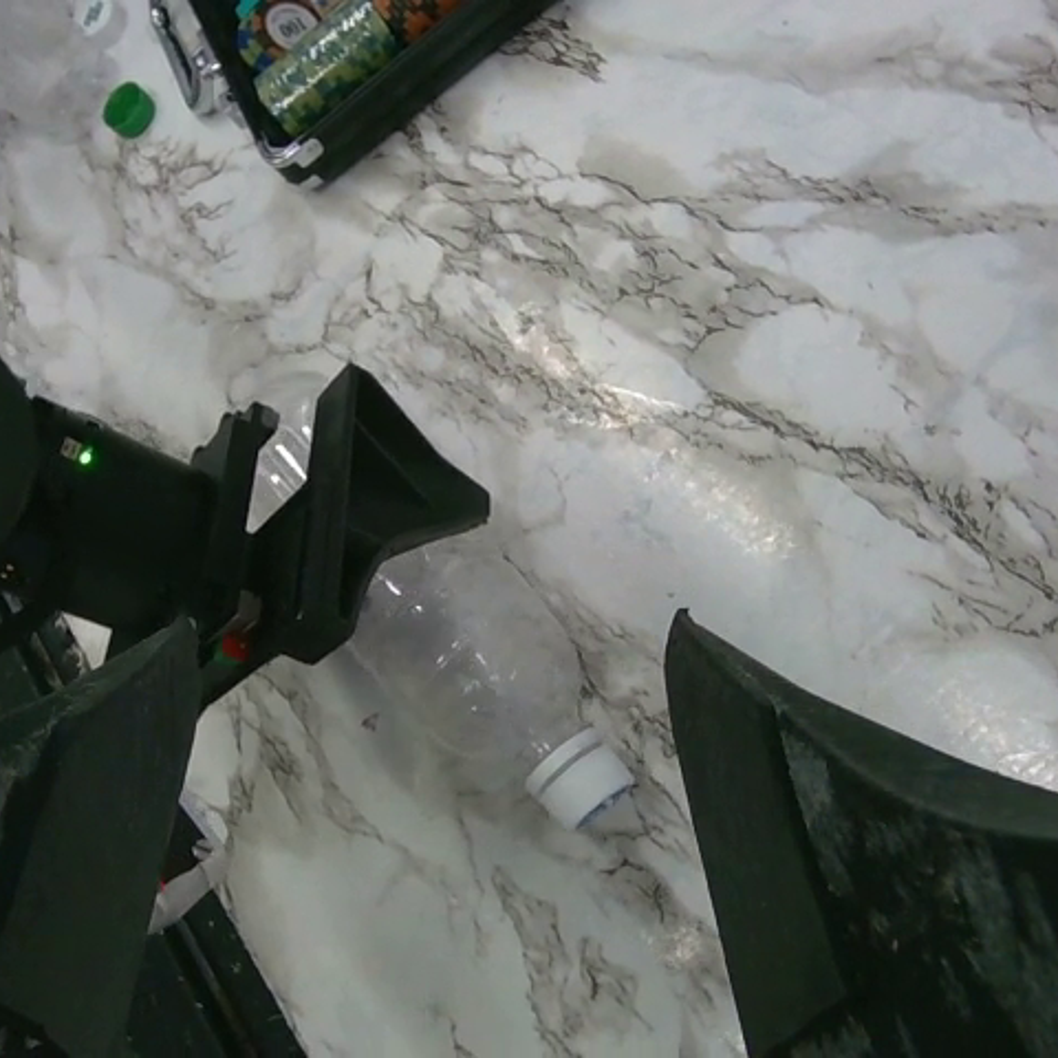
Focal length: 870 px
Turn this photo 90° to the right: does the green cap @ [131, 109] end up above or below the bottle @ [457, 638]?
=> Above
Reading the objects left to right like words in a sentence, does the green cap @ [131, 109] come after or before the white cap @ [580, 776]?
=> Before
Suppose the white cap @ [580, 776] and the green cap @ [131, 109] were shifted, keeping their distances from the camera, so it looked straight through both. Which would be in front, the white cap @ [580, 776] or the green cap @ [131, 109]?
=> The white cap
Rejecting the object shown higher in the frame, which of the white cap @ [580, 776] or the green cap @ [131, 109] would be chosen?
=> The white cap
